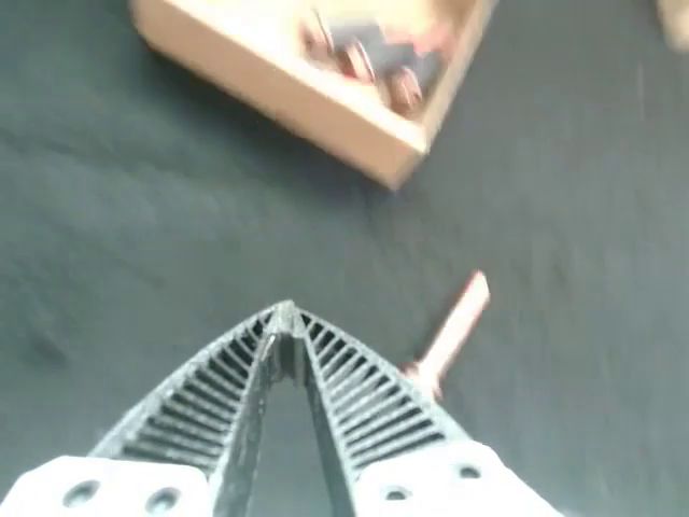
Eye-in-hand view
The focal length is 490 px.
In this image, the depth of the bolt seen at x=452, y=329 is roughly 23.6 centimetres.
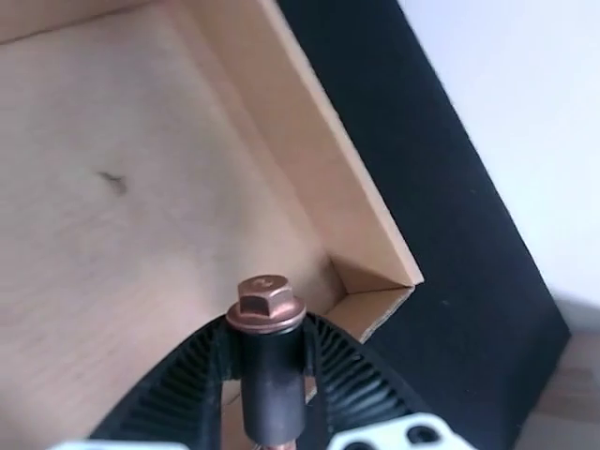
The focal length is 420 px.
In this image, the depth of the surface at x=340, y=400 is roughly 8.5 centimetres.
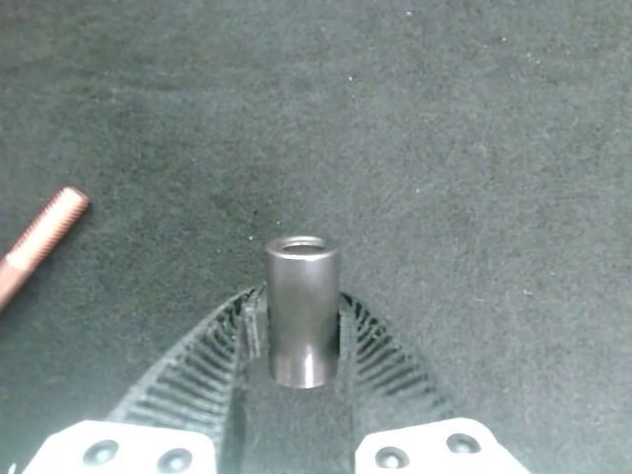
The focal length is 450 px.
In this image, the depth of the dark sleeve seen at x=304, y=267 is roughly 10.7 centimetres.
